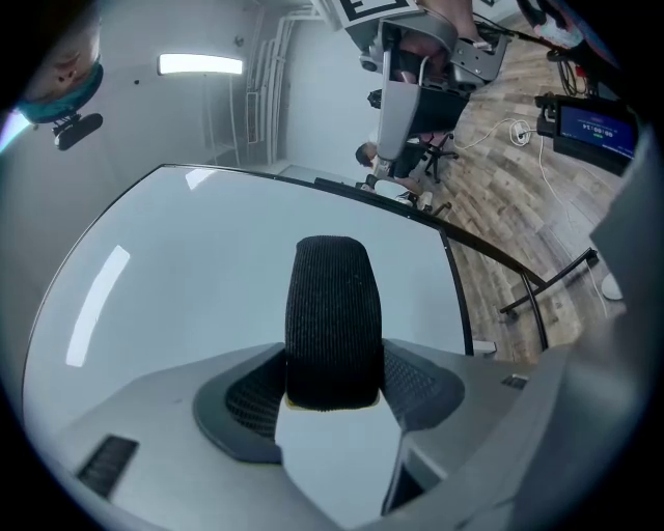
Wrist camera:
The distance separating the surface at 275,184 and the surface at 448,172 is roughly 7 ft.
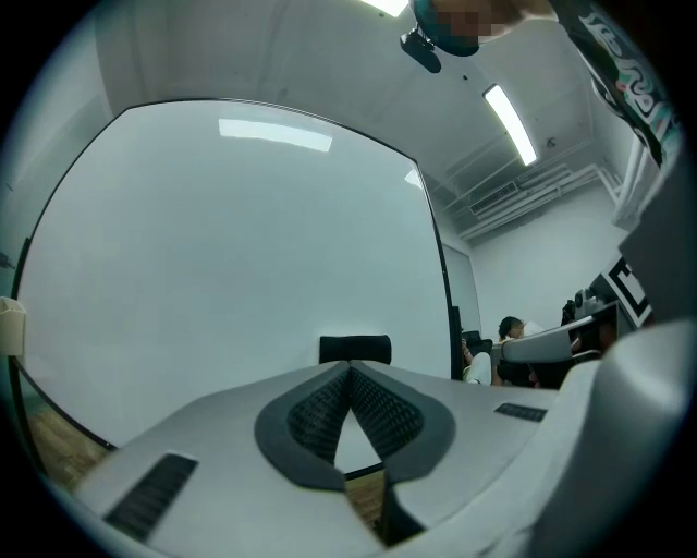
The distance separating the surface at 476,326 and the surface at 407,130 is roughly 11 ft.
